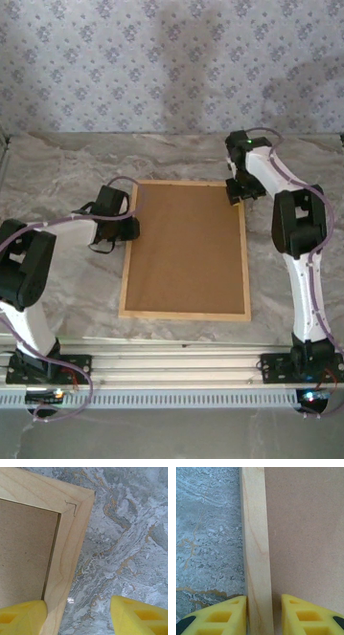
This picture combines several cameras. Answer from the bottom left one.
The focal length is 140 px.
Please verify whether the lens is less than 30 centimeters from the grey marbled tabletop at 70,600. Yes
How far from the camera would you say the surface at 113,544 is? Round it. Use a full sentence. The distance between the lens and the surface at 113,544 is 10 centimeters.
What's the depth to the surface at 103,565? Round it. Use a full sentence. From the viewpoint of this photo, the surface at 103,565 is 11 centimeters away.
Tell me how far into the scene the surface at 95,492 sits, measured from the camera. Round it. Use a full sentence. Looking through the camera, the surface at 95,492 is about 9 centimeters away.
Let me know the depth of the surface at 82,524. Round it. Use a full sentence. The estimated depth of the surface at 82,524 from the camera is 9 centimeters.
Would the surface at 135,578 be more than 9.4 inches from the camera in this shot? No
